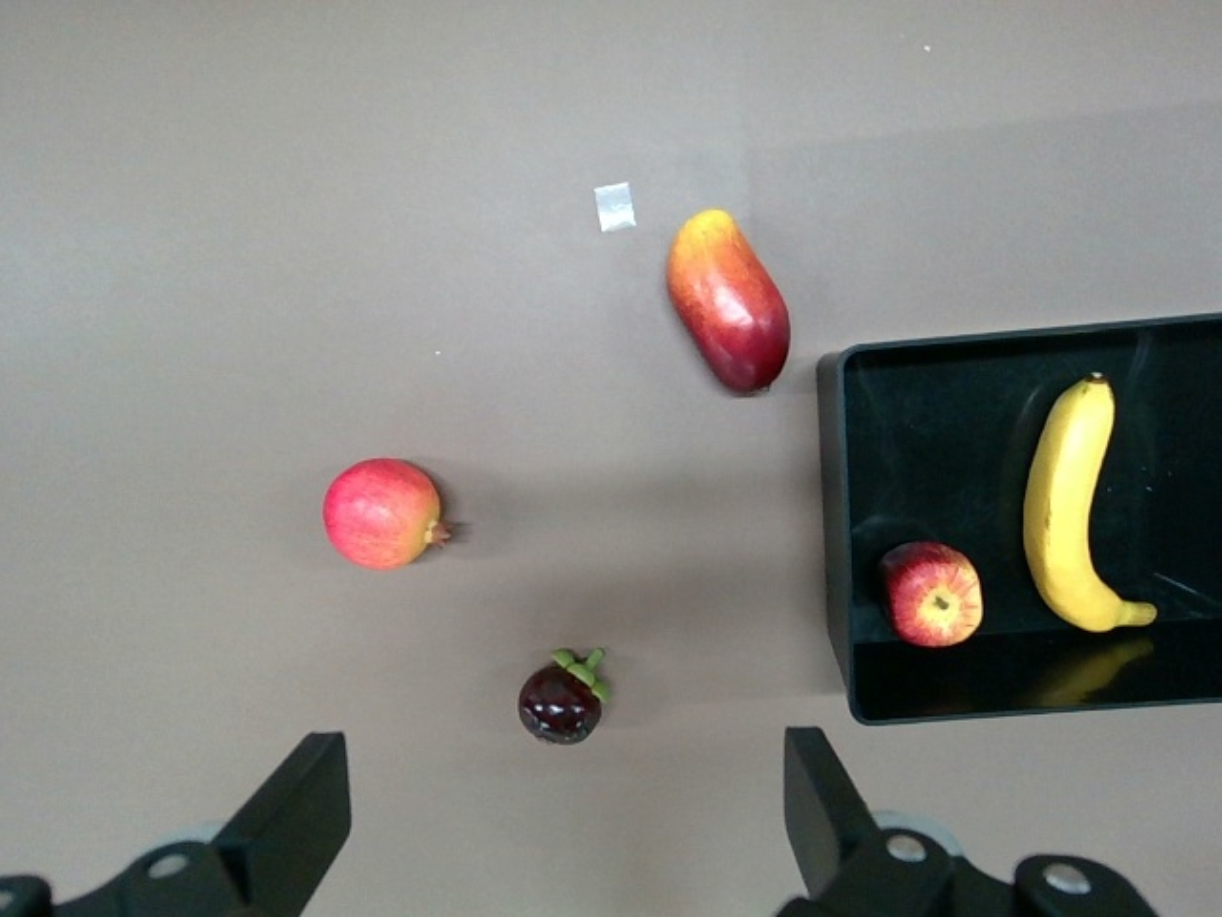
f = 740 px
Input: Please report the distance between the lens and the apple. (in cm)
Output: roughly 48.7 cm
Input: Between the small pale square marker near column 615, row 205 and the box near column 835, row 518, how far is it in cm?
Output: roughly 25.8 cm
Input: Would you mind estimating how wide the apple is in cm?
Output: roughly 6.1 cm
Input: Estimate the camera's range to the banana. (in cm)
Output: roughly 50.1 cm
